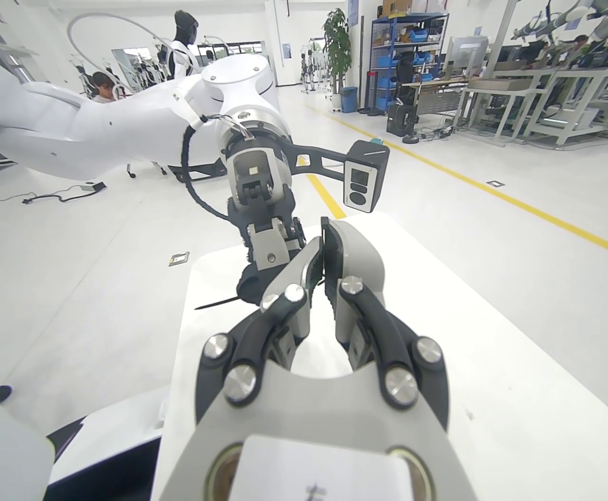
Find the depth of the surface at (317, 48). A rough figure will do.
5.5 m
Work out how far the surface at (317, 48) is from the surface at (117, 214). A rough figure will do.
6.1 m
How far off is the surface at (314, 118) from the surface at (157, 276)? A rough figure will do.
4.7 m
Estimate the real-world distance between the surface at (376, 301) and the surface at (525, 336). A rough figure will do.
0.5 m
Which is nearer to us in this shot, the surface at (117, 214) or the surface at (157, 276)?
the surface at (157, 276)
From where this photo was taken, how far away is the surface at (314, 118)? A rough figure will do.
4.9 m
